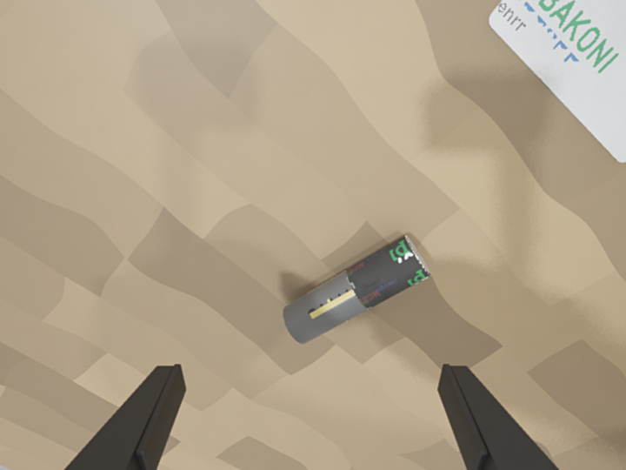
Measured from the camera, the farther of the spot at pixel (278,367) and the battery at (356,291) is the spot at pixel (278,367).
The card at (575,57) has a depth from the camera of 5.2 inches.
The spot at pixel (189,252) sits 6.9 inches from the camera.
